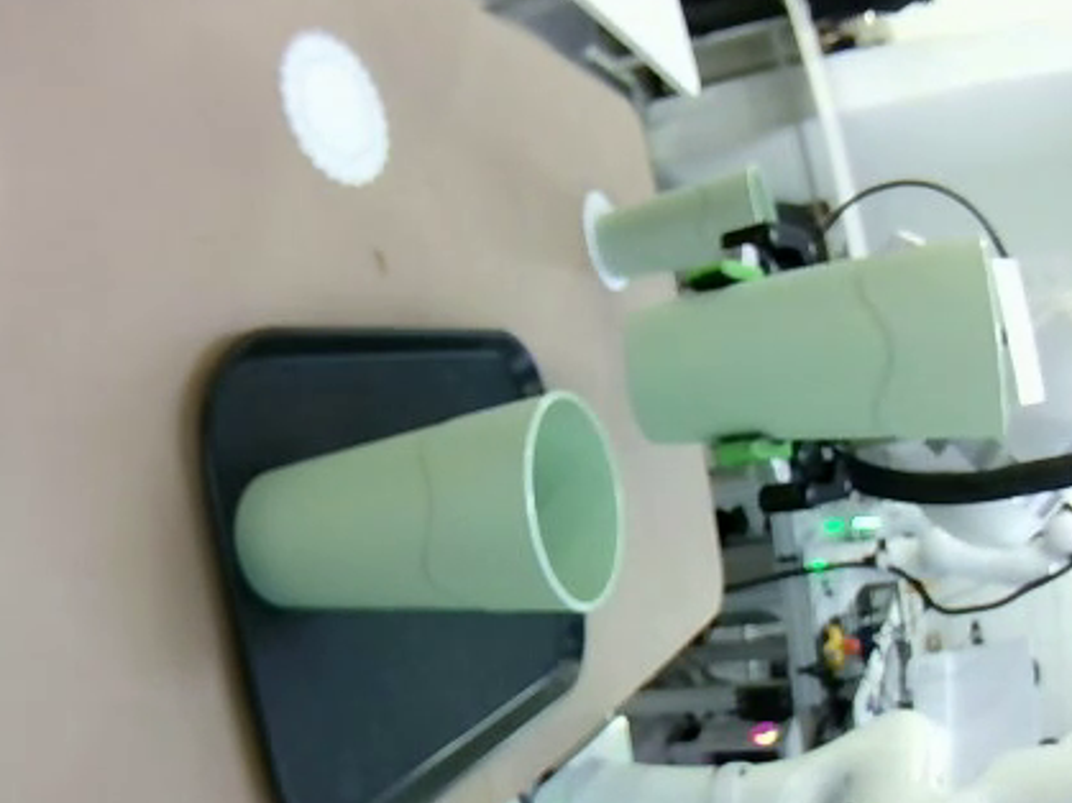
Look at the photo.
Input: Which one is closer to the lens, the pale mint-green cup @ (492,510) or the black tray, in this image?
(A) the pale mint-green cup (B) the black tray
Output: (A) the pale mint-green cup
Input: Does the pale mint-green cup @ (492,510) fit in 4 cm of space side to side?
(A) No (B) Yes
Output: (A) No
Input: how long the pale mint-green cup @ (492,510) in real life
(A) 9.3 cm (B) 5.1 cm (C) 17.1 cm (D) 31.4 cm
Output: (C) 17.1 cm
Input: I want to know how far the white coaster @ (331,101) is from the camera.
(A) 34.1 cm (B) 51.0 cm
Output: (B) 51.0 cm
